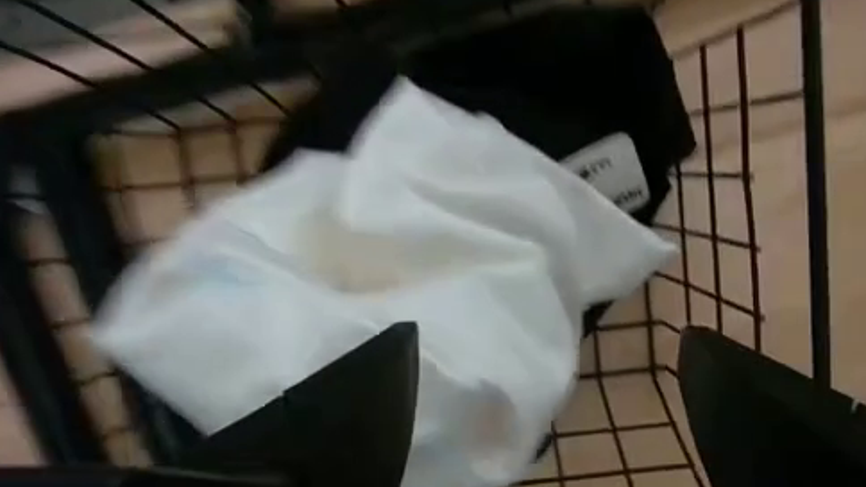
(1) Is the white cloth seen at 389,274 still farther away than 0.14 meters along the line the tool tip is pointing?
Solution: No.
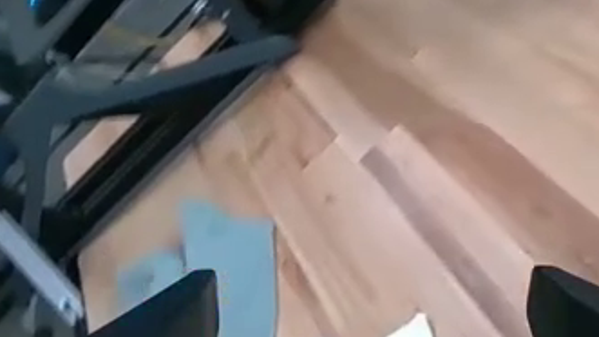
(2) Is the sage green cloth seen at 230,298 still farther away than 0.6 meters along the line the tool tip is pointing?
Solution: No.
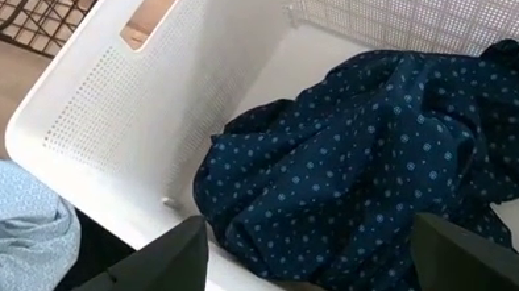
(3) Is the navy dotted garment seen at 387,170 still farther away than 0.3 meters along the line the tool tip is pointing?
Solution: No.
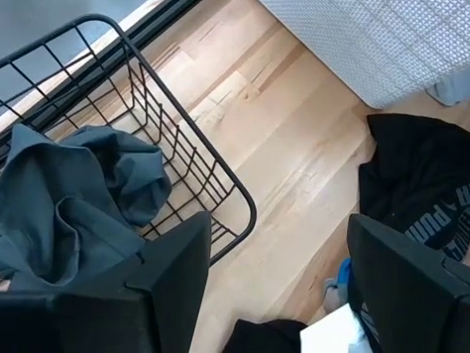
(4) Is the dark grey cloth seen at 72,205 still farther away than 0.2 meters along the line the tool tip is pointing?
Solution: No.
